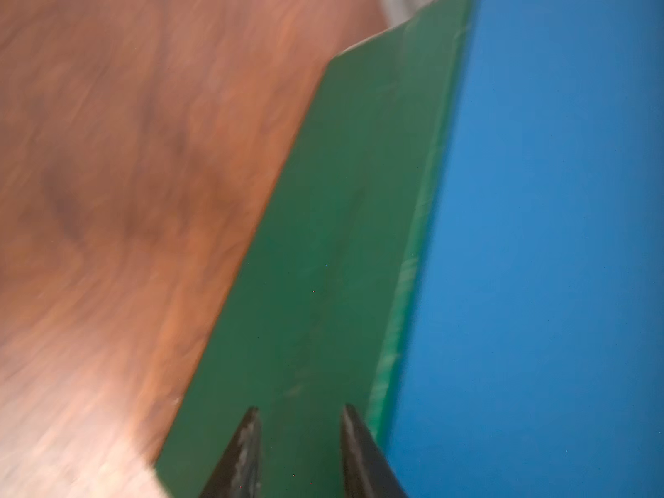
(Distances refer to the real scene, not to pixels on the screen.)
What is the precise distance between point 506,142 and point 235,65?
15.9 cm

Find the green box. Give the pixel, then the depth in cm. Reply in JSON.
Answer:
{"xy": [321, 258], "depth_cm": 15.0}

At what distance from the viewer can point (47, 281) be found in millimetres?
106

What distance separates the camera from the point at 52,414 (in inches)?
4.30

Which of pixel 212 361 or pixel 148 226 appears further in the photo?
pixel 212 361

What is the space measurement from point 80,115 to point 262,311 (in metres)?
0.121

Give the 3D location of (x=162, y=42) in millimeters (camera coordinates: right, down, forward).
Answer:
(-89, -101, 139)

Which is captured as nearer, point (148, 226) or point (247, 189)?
point (148, 226)

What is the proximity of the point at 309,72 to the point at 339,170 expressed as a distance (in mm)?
111

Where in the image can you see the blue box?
(557, 258)

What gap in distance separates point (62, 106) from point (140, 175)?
0.122ft

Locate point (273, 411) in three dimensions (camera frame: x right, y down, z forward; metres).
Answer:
(-0.027, 0.068, 0.122)

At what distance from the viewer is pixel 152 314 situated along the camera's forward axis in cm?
14.1

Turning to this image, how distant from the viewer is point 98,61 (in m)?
0.117

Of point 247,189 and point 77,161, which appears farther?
point 247,189

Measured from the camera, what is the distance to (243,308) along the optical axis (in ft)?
0.542

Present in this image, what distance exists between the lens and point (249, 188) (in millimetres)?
189

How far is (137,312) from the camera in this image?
13.5 cm

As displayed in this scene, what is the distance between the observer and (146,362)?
0.459 ft
